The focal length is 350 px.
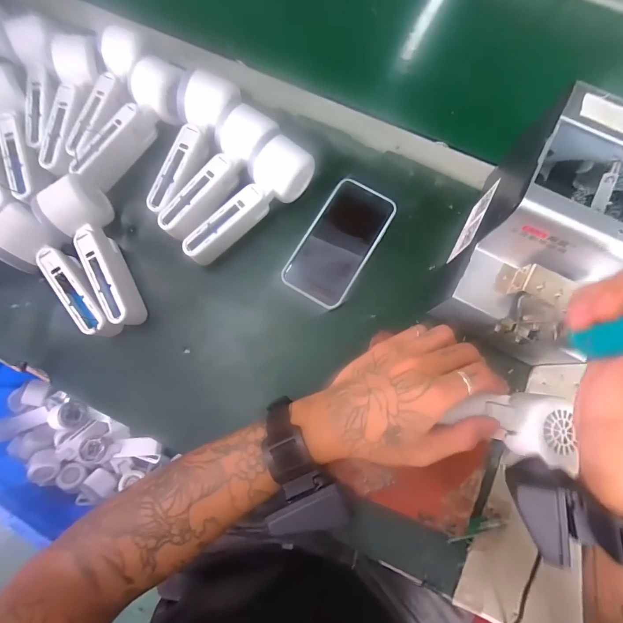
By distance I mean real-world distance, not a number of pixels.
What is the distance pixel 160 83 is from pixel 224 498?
1.335 ft

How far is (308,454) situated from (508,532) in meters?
0.219

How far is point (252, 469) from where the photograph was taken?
0.274m

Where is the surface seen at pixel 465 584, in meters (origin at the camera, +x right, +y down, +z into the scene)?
(0.143, 0.254, 0.323)

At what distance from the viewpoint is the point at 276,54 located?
48.51 inches

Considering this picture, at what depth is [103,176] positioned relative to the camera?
377mm

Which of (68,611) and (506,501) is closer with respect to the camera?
(68,611)

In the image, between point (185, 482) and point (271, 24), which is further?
point (271, 24)

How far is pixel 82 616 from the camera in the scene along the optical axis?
23.8cm

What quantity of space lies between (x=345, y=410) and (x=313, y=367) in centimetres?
11.2

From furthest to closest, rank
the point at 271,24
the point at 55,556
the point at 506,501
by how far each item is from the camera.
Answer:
the point at 271,24
the point at 506,501
the point at 55,556

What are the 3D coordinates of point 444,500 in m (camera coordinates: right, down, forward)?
(0.117, 0.166, 0.304)

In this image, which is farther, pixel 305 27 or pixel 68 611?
pixel 305 27

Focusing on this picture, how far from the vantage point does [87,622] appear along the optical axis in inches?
9.48

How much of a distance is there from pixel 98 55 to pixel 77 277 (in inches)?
9.99

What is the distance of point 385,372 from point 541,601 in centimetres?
26.2

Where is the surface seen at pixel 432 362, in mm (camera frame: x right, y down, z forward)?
(94, 40, 270)

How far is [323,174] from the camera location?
402 millimetres

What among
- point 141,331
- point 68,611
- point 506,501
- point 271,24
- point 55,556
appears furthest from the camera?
point 271,24

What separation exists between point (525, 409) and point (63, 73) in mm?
582

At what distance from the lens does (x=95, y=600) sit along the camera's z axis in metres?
0.246

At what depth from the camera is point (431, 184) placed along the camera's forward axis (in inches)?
15.75

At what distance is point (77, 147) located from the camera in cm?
36.4
